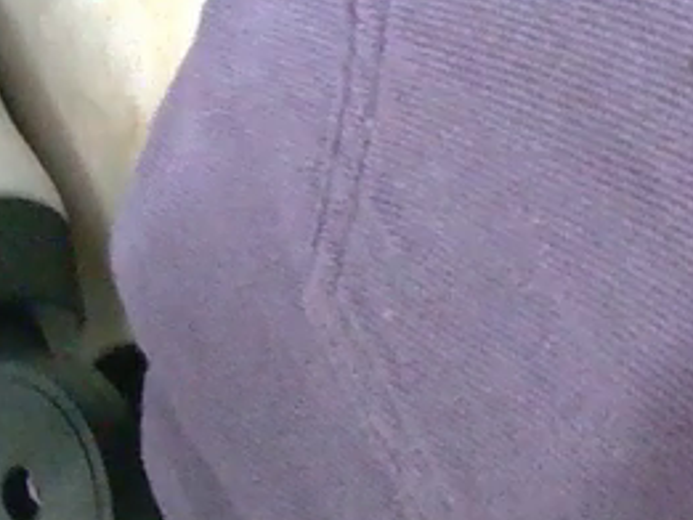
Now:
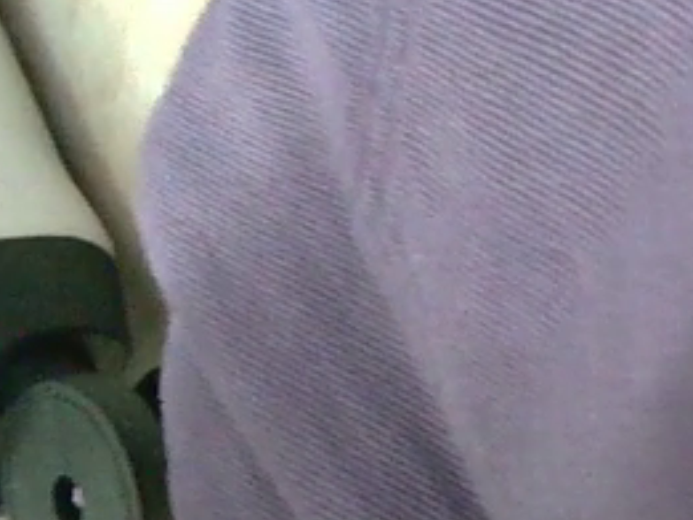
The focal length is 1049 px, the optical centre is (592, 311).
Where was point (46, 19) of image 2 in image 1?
out of view
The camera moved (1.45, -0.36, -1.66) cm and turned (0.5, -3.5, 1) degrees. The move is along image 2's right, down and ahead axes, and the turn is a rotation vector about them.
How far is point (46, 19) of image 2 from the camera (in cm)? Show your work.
Match in image 1: out of view, so can't triangulate
Estimated depth ≈ 32.0 cm
